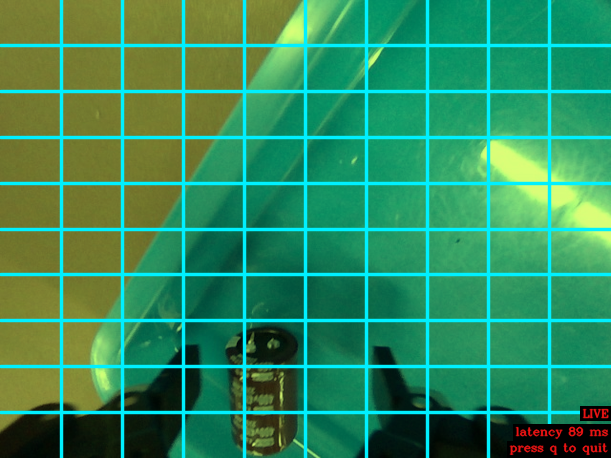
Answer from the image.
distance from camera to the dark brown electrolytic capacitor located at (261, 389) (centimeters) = 13.4
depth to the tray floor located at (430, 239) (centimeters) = 14.5
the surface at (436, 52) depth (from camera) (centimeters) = 12.8
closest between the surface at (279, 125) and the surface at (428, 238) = surface at (279, 125)
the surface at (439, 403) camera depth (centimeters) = 11.0
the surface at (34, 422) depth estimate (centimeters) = 9.9
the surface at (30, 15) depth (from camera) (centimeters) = 15.1
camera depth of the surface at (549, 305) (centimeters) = 14.5
